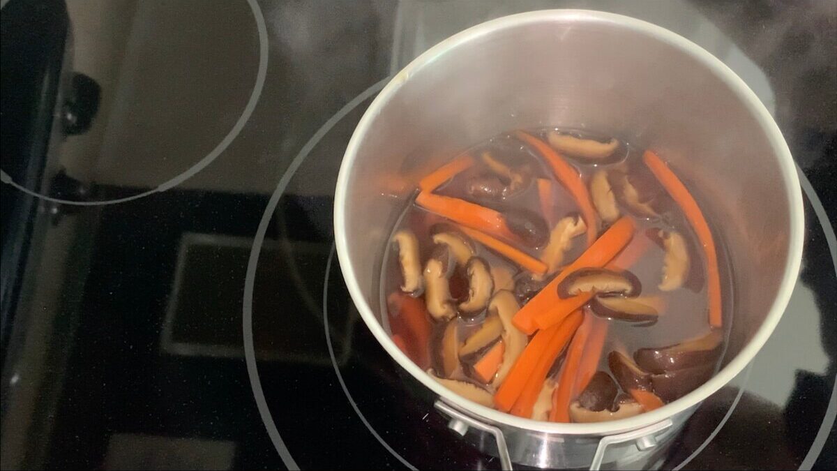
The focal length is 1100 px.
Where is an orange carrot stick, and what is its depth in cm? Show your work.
Location: (697, 226)
Opposite edges: (650, 151), (720, 324)
Span in pixels = √((720 − 650)² + (324 − 151)²) = 187 px
Physical span ≈ 9.0 cm
Depth = focal length × physical span / span in pixels = 1100 × 9.0 / 187 = 52.9 cm
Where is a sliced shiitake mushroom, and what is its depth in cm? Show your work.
Location: (510, 331)
Opposite edges: (502, 382), (505, 290)
Span in pixels = √((505 − 502)² + (382 − 290)²) = 92 px
Physical span ≈ 4.1 cm
Depth = focal length × physical span / span in pixels = 1100 × 4.1 / 92 = 49.0 cm
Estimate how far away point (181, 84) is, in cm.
54.8
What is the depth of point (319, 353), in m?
0.488
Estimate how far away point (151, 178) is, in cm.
52.8
